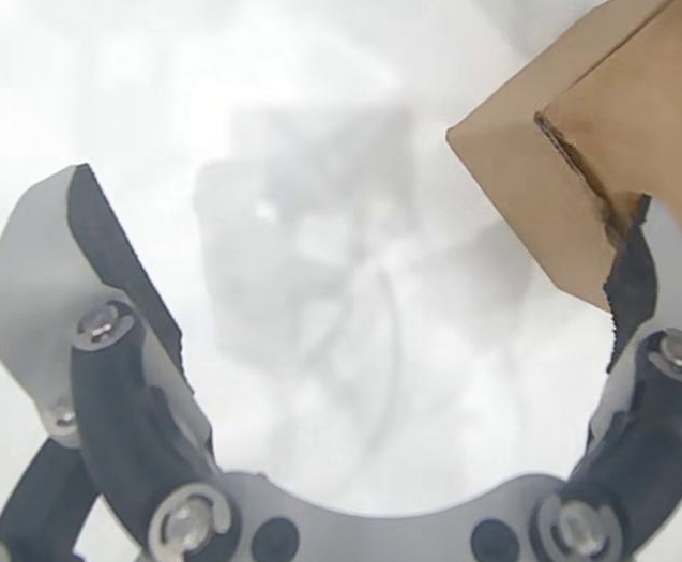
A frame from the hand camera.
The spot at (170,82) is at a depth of 6.9 inches.
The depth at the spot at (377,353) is 8.1 inches.
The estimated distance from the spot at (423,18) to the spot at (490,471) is 7.2 inches.
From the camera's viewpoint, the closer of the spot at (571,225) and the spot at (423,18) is the spot at (571,225).
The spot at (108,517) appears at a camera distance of 8.3 inches.
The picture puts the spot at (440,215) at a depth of 7.7 inches.
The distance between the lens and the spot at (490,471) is 8.7 inches.
